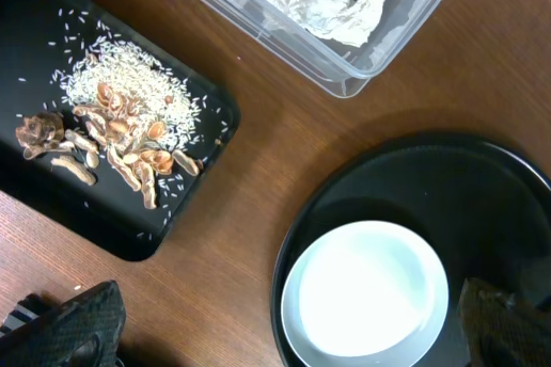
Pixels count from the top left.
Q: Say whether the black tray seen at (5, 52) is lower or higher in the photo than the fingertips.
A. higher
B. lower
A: A
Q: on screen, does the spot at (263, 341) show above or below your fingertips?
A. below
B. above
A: A
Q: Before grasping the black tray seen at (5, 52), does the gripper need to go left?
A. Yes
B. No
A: A
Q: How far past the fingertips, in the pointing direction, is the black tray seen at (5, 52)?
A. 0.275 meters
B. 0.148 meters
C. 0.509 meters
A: A
